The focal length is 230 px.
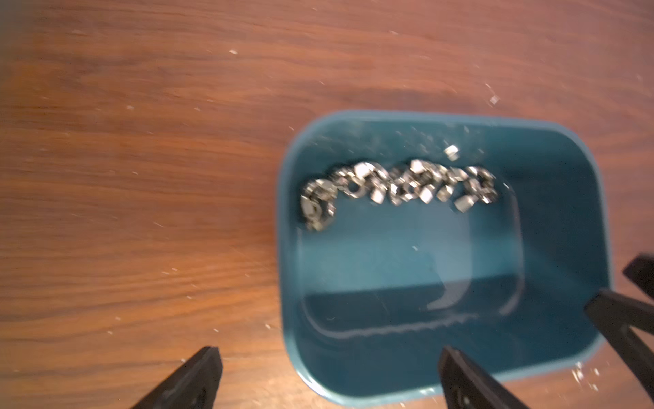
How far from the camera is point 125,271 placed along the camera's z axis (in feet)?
0.557

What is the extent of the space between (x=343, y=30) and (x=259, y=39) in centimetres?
7.9

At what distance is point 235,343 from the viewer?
0.180 metres

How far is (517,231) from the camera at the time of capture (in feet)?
0.764

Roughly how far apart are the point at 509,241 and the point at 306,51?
262mm

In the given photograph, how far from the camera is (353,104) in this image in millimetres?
214

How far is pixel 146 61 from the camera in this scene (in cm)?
18.2

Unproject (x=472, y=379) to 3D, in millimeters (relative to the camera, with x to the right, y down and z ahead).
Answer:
(47, 47, 73)

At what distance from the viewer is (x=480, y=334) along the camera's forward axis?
202 mm

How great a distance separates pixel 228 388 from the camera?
0.177 m

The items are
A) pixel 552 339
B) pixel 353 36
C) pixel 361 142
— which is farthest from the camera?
pixel 353 36

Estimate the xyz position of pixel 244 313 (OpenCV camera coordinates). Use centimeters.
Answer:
(-6.7, 6.8, 18.3)

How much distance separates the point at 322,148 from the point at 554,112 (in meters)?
0.292

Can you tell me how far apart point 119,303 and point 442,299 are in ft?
0.863

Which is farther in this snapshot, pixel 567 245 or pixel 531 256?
pixel 531 256

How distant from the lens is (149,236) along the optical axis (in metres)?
0.174

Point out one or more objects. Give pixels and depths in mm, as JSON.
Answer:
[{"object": "nuts", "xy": [396, 187], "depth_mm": 202}]

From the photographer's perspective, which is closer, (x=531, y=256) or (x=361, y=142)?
(x=361, y=142)
